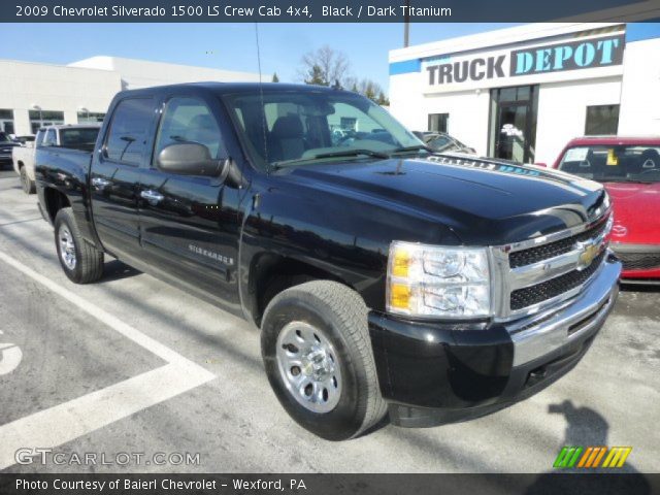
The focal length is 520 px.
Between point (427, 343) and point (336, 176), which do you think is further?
point (336, 176)

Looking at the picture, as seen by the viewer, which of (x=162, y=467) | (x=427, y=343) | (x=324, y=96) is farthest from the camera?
(x=324, y=96)

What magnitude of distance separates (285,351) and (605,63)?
14.5m

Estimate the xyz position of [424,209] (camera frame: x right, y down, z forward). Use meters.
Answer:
(0.42, -0.17, 2.33)

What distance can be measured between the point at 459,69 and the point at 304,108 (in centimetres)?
1540

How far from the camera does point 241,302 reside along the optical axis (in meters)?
3.20

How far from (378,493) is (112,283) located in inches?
164

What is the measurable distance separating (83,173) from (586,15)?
571 inches

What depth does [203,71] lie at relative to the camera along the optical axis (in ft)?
176

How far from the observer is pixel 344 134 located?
3682 millimetres

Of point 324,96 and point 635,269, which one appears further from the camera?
point 635,269

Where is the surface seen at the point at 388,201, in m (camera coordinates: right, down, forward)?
(0.27, -0.21, 2.43)

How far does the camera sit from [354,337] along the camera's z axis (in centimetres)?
241

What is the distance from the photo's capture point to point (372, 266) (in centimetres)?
233

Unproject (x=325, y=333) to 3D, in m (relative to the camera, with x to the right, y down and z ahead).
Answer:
(-0.02, 0.42, 2.53)

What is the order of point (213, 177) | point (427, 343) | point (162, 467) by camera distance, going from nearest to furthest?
point (427, 343), point (162, 467), point (213, 177)

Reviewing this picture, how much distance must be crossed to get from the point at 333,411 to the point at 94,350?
225cm

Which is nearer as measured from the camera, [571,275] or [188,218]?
[571,275]

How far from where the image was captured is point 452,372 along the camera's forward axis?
7.14 feet

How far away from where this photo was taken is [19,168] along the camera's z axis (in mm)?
14586

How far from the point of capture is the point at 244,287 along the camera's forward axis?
3.13 m

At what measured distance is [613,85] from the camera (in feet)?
45.8

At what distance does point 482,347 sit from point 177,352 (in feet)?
8.36
